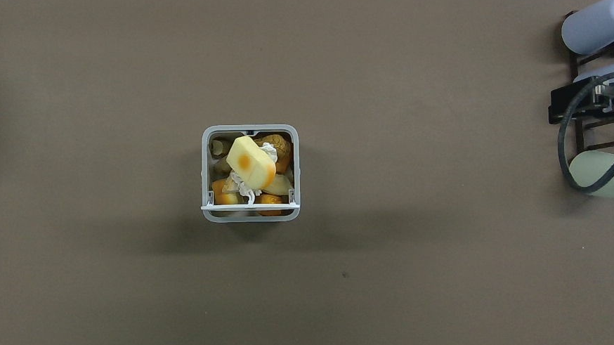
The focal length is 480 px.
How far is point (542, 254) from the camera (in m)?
0.838
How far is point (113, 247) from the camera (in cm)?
84.2
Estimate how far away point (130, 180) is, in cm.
85.1
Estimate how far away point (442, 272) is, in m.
0.837
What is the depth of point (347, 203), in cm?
84.7
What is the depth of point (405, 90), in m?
0.873
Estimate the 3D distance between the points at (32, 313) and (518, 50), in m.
0.976
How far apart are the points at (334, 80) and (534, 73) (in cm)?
36.3
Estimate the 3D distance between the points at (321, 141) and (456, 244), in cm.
29.5
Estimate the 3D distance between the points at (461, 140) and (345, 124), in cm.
20.7
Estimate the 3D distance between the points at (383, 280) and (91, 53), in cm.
66.2
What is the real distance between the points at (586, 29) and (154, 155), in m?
0.767
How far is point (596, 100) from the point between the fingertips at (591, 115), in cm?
11.8
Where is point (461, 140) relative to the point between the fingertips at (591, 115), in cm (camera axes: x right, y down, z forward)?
-1.1, 2.0, 31.3
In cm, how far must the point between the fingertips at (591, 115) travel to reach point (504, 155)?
32.1
